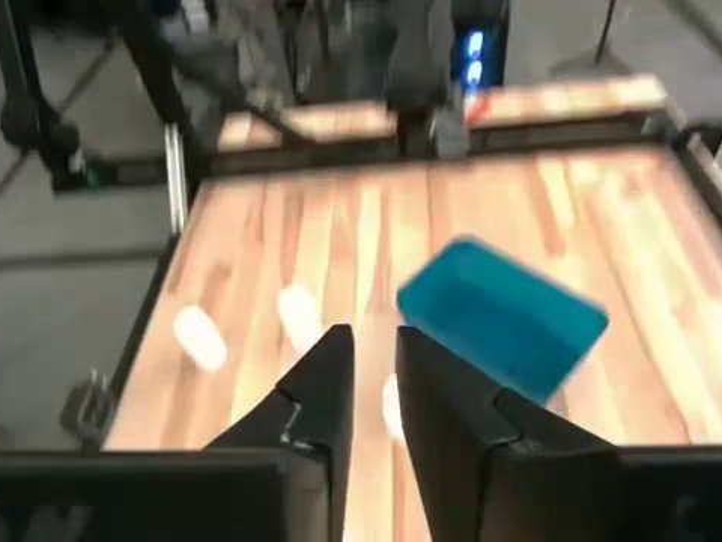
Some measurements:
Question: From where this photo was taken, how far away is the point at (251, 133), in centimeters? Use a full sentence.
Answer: Along the camera's viewing axis, the point at (251, 133) is 87.5 centimeters out.

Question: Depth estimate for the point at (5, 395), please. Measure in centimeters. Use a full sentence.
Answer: The depth of the point at (5, 395) is 158.7 centimeters.

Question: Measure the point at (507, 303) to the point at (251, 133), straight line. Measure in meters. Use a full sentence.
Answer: The point at (251, 133) lies at a distance from the point at (507, 303) of about 0.549 meters.

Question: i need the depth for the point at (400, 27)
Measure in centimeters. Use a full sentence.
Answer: The estimated depth of the point at (400, 27) from the camera is 66.3 centimeters.

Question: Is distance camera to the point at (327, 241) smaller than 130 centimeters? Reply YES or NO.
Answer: YES

